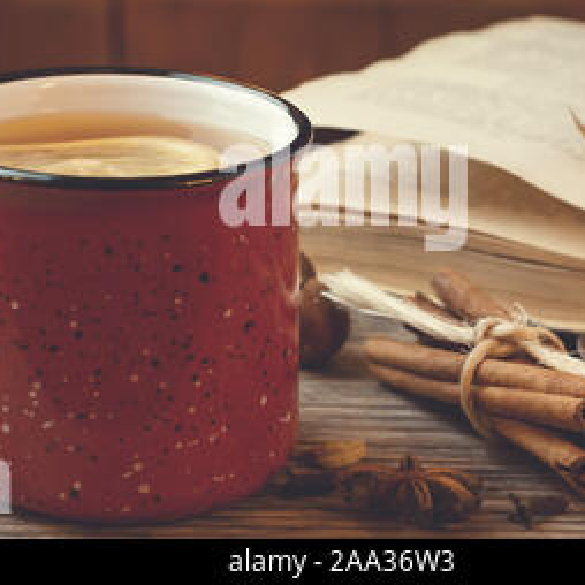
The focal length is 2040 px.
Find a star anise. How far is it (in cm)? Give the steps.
Location: (413, 491)
Edge pixels: (339, 484), (480, 498)
Apparent size = sqrt((480 - 339)**2 + (498 - 484)**2) = 142 px
Real size ~ 2.9 cm
Depth = focal length * real size / apparent size = 2040 * 2.9 / 142 = 41.7 cm
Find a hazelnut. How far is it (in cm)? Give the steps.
Location: (321, 325)
Edge pixels: (316, 279), (321, 365)
Apparent size = sqrt((321 - 316)**2 + (365 - 279)**2) = 86 px
Real size ~ 2.0 cm
Depth = focal length * real size / apparent size = 2040 * 2.0 / 86 = 47.4 cm
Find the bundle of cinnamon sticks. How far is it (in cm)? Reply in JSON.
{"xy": [533, 404], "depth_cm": 43.6}
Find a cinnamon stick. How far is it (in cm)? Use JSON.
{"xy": [496, 374], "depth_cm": 44.9}
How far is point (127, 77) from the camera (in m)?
0.452
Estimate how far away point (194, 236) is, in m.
0.398
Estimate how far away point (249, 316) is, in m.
0.412
